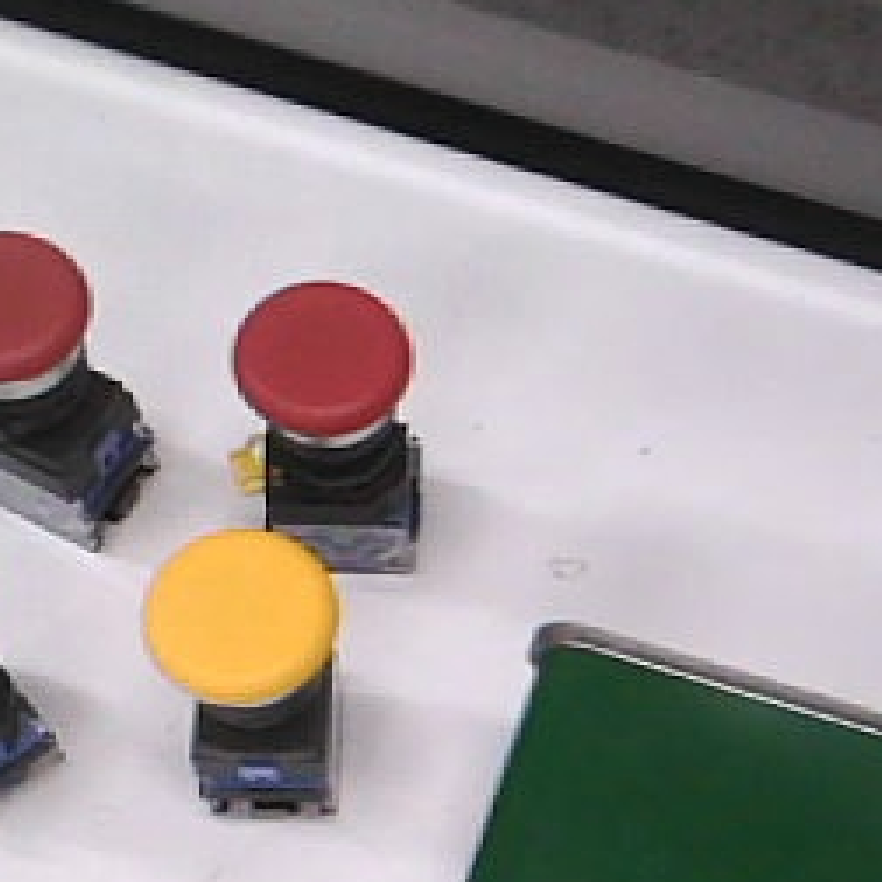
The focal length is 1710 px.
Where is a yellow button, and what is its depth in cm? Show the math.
Location: (243, 610)
Endpoints: (145, 617), (337, 617)
Apparent size = 337 - 145 = 192 px
Physical size ≈ 3.7 cm
Depth = focal length * physical size / apparent size = 1710 * 3.7 / 192 = 33.0 cm
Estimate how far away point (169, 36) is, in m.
0.487
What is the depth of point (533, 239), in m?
0.468
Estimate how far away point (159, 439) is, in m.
0.433
